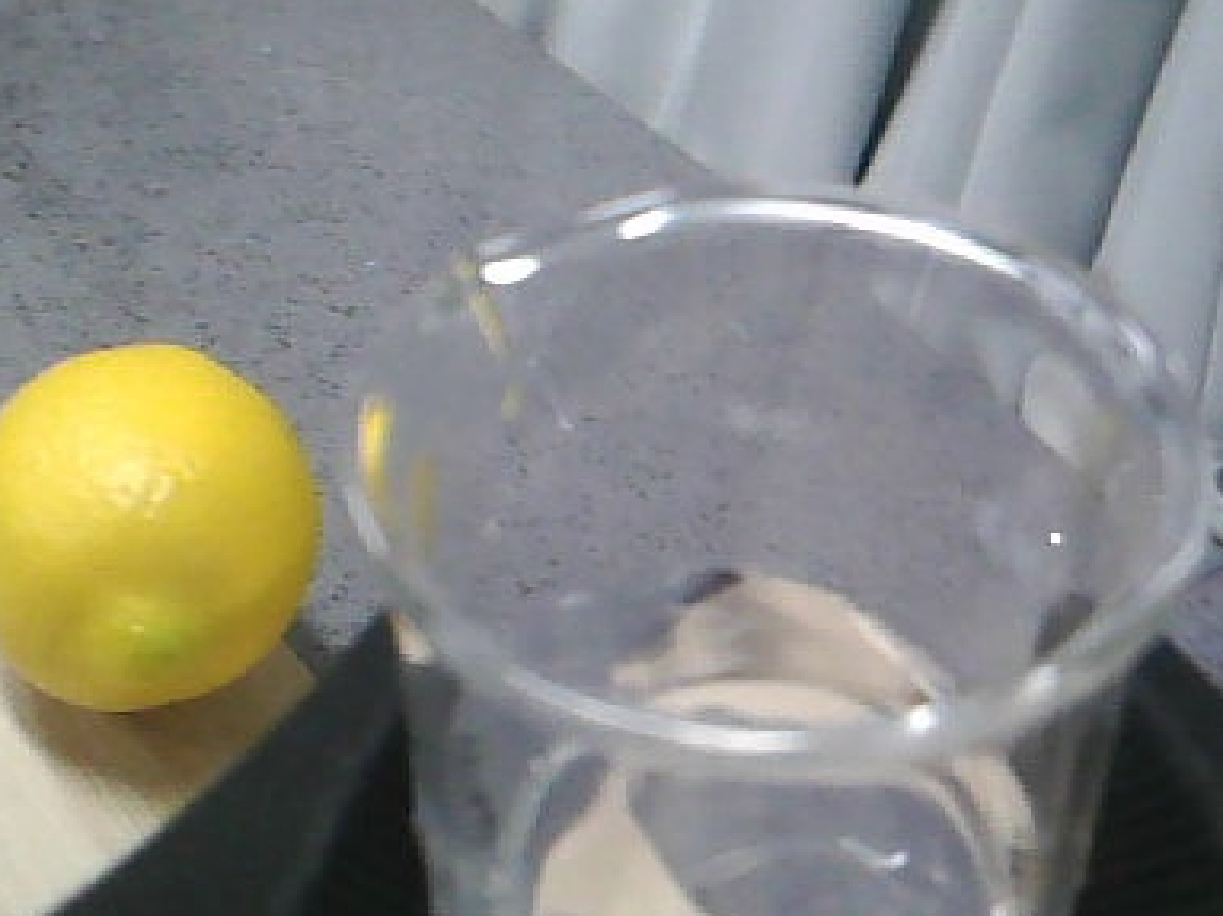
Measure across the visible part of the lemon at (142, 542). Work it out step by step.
Actual span ≈ 7.1 cm
Edges: (94, 351), (181, 698)
Apparent span = √((181 - 94)² + (698 - 351)²) = 358 px
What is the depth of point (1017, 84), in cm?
56.0
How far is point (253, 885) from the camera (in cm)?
7.7
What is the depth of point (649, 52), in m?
0.709
